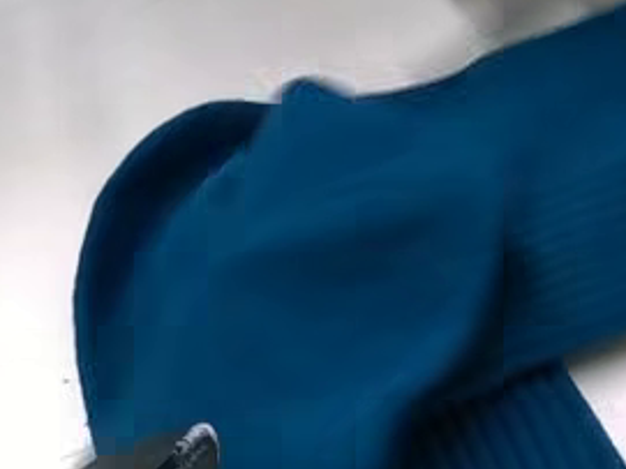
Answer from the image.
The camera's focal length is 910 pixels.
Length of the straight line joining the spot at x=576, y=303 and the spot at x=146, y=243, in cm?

8.1 cm

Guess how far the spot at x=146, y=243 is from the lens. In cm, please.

17.6 cm

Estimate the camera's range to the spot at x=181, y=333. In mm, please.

154 mm

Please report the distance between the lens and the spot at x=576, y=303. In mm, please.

151 mm

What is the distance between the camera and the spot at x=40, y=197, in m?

0.209 m

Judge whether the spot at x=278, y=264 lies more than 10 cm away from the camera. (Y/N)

Y

